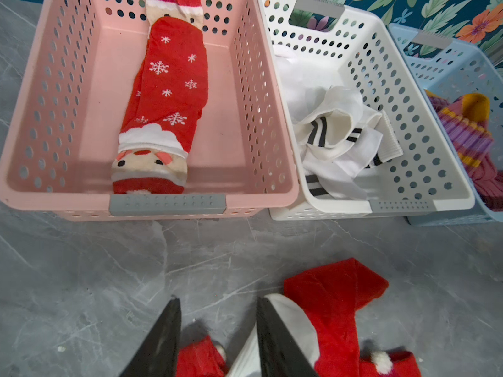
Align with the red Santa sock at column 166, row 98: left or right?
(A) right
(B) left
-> (B)
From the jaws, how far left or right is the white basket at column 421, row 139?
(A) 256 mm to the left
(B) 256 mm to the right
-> (B)
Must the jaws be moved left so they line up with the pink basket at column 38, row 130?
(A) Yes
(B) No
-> (A)
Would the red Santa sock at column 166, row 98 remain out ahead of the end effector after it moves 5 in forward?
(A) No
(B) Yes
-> (B)
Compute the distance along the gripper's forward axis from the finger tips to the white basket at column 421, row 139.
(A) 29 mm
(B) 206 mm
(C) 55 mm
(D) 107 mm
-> (B)
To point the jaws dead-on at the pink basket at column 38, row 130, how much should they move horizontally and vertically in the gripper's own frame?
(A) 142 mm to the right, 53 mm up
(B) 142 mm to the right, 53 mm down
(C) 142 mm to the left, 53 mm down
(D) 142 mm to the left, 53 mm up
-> (D)
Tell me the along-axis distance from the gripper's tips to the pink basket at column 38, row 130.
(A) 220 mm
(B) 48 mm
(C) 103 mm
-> (C)
